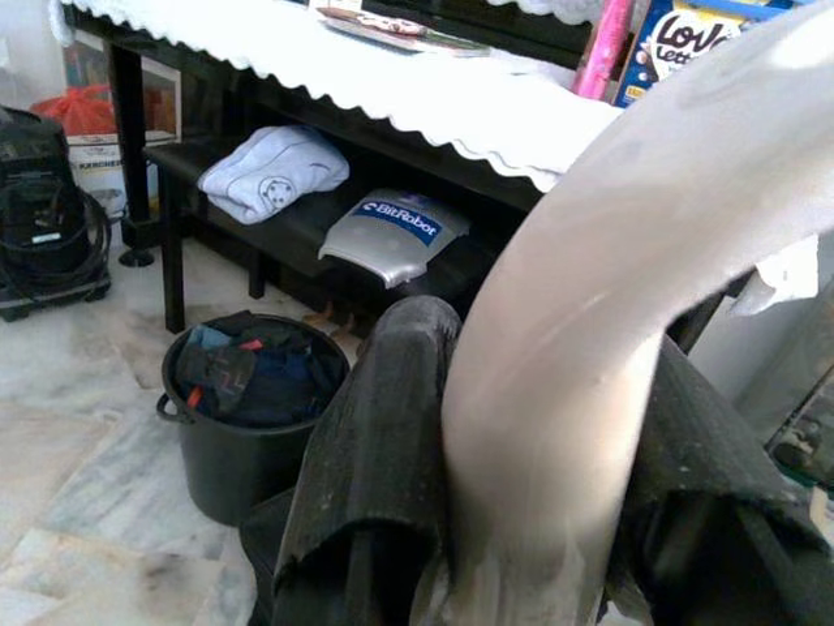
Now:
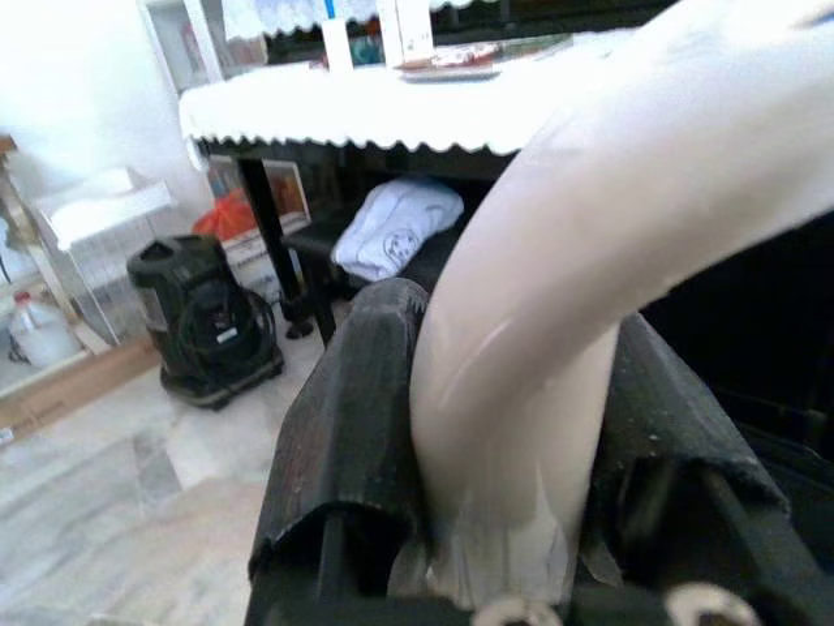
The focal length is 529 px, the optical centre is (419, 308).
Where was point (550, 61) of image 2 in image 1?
[469, 63]
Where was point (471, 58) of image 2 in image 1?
[396, 29]
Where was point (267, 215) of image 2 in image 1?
[132, 122]
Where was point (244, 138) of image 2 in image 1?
[126, 22]
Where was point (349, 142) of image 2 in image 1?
[249, 68]
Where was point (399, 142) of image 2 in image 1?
[302, 87]
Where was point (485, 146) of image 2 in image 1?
[386, 119]
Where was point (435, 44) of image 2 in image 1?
[362, 7]
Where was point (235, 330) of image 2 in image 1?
[58, 235]
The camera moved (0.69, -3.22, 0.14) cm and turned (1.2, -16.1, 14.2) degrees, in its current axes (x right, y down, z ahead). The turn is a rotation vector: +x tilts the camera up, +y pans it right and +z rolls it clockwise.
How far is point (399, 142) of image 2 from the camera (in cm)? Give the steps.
In image 1: (302, 87)
Lens distortion: small
With the camera's turn undone = (302, 87) rotated by (-1.2, 16.1, -14.2) degrees = (404, 123)
Shift in y = 123 - 142 = -19 px
Pixels from centre = 123 - 308 = -185 px
Depth = (focal length × move down - pixels from centre × move ahead) / shift = (529 × (-3.22) - (-185) × 0.14) / (-19) = (-1703.38 - (-25.9)) / (-19) = -1677.48 / (-19) = 88.3 cm
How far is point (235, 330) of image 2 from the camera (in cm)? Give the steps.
In image 1: (58, 235)
Lens distortion: small
With the camera's turn undone = (58, 235) rotated by (-1.2, 16.1, -14.2) degrees = (240, 317)
Shift in y = 317 - 330 = -13 px
Pixels from centre = 317 - 308 = 9 px
Depth = (focal length × move down - pixels from centre × move ahead) / shift = (529 × (-3.22) - 9 × 0.14) / (-13) = (-1703.38 - 1.26) / (-13) = -1704.64 / (-13) = 131.1 cm
